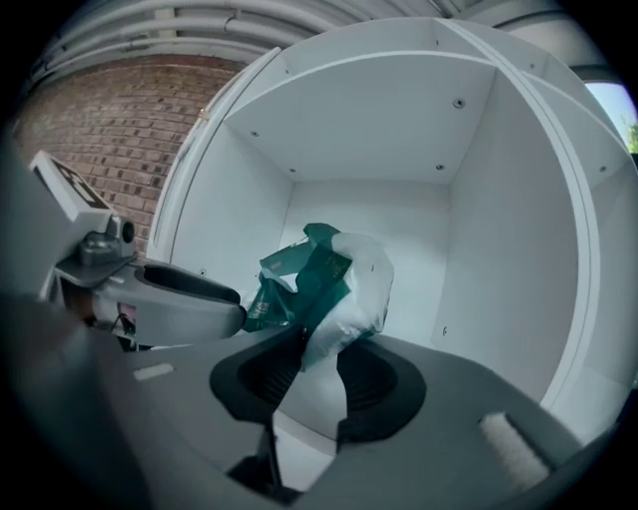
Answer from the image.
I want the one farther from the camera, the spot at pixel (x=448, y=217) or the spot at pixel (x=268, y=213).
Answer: the spot at pixel (x=268, y=213)
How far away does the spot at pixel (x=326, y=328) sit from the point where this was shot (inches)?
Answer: 3.4 in
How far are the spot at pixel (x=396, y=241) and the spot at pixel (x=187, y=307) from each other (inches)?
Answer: 11.8 in
